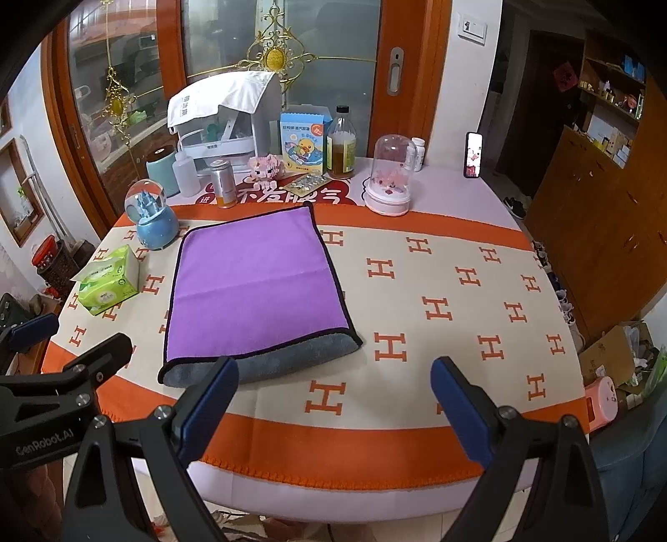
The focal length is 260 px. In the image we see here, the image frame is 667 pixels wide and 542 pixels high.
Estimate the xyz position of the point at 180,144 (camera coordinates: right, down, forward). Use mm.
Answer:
(-402, -372, 501)

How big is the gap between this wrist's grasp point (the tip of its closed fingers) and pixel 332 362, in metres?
0.218

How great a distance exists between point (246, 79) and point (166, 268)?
49.5cm

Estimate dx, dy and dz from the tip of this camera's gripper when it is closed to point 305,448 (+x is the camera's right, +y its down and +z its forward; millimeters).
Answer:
(-37, 160, 134)

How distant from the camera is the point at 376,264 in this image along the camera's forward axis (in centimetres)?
44.9

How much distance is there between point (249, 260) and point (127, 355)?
0.341 metres

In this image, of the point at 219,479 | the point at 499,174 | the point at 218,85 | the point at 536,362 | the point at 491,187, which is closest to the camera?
the point at 219,479

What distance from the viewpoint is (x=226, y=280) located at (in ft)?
1.343

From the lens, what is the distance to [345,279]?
42.7cm

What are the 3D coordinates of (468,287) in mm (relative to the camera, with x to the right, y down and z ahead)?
(247, 3, 425)

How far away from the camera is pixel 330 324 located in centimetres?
36.9

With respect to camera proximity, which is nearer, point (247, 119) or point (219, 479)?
point (219, 479)

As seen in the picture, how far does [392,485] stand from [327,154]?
694 millimetres

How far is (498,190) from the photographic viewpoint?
2177 mm

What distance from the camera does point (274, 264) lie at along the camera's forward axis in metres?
0.435

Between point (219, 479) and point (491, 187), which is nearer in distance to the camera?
point (219, 479)

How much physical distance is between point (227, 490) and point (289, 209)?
1.703 ft

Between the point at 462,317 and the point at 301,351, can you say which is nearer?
the point at 301,351

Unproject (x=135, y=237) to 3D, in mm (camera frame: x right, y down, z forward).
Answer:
(-497, -121, 487)

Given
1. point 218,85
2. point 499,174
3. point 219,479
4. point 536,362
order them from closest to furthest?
point 219,479 → point 536,362 → point 218,85 → point 499,174

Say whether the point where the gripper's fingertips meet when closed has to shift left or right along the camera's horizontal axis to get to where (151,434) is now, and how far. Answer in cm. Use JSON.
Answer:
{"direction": "left", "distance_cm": 6.2}

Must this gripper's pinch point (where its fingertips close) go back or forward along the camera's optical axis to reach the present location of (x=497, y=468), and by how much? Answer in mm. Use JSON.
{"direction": "back", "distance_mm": 81}

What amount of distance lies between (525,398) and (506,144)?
3141 mm

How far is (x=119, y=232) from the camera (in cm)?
50.4

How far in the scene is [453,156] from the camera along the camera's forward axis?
27.94 inches

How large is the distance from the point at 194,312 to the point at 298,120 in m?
0.510

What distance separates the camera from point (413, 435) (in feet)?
0.901
